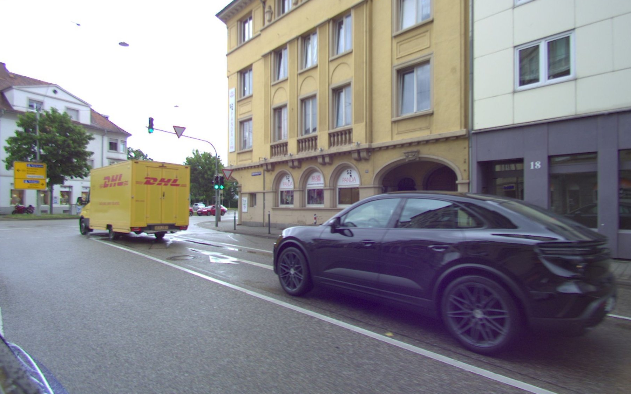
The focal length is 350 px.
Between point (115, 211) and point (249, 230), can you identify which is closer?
point (115, 211)

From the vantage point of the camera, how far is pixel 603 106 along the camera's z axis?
357 inches

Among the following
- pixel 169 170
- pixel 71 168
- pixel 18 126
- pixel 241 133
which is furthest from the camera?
pixel 18 126

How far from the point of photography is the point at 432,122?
41.4 ft

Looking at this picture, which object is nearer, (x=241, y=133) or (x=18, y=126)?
(x=241, y=133)

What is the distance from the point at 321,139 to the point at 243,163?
749 cm

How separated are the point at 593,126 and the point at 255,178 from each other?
53.4 feet

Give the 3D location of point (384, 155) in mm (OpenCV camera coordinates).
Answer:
(2788, -1627, 14180)

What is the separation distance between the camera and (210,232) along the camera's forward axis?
1735 centimetres

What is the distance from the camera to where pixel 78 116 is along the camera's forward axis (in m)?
45.6

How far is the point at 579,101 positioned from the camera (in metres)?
9.46

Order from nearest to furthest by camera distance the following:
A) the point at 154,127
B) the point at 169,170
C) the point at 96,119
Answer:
the point at 169,170 < the point at 154,127 < the point at 96,119

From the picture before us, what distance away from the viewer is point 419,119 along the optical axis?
42.8ft

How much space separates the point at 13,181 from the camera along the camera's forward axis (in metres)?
39.1

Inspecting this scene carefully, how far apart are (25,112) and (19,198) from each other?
9.61 m

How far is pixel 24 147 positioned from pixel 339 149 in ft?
110

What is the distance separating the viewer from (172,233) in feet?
41.2

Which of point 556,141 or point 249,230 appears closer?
point 556,141

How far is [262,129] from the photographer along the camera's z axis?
20.3 meters

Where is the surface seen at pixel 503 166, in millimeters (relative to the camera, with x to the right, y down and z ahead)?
(7019, -1121, 13026)

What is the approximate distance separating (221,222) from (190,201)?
13.8 metres

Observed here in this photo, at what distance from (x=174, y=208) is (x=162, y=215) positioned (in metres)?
0.49

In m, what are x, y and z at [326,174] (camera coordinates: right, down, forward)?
(0.53, -1.03, 16.59)
